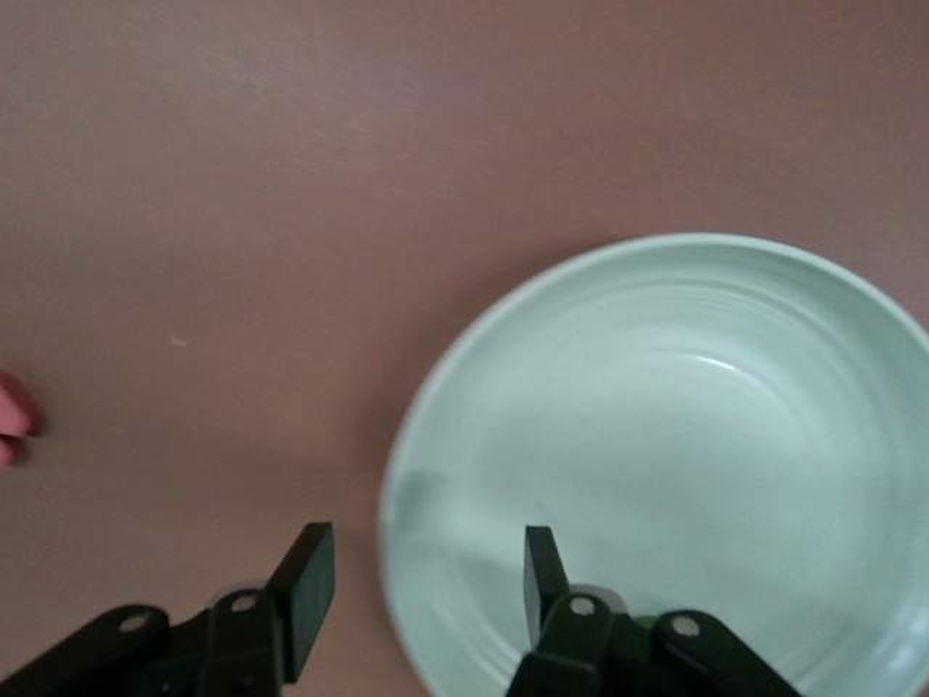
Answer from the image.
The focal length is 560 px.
Query: Horizontal alignment with the green plate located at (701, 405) requires moving which way, left or right?
Result: right
Query: Looking at this wrist-camera photo, should the end effector go up or down to be pointed right at the green plate?
Result: up
Query: Determine if the end effector, advanced 0.8 in along its pointing direction, would still be short of the green plate.
Result: yep
